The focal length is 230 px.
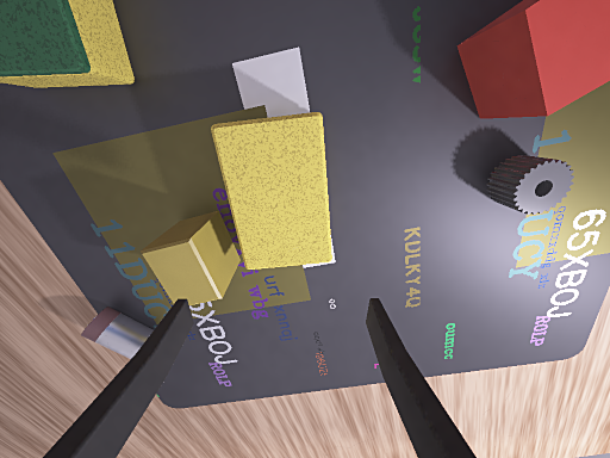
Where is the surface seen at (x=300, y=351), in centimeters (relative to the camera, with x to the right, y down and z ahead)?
(-0.4, 12.1, 23.1)

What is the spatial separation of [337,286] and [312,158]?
117 mm

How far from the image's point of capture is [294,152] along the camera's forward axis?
0.12 meters

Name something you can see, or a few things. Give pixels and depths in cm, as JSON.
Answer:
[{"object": "sponge", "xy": [277, 189], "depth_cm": 13.2}, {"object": "block", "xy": [194, 259], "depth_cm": 13.2}, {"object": "gear", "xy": [523, 180], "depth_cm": 13.9}, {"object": "battery", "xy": [117, 332], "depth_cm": 19.3}]

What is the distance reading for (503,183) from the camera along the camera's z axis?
0.15 metres

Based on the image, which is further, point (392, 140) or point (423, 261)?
point (423, 261)

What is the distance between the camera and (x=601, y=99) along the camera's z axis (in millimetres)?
143

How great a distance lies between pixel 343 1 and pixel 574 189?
0.20 metres

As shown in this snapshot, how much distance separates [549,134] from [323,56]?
154 mm

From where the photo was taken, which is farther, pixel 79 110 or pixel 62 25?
pixel 79 110

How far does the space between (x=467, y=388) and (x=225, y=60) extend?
0.37m

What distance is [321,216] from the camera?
0.14 meters

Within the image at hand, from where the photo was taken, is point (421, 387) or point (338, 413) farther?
point (338, 413)

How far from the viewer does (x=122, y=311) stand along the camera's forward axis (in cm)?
21.0

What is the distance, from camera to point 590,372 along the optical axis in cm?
24.6

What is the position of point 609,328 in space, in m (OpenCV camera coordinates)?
(0.289, 0.094, 0.221)

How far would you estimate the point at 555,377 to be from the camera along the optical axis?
249 millimetres

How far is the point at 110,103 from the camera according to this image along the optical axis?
14.3cm
